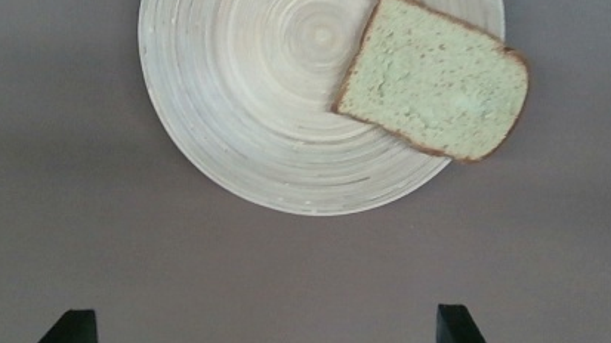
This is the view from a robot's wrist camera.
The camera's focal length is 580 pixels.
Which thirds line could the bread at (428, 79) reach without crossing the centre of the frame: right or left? right
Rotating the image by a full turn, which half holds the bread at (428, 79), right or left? right
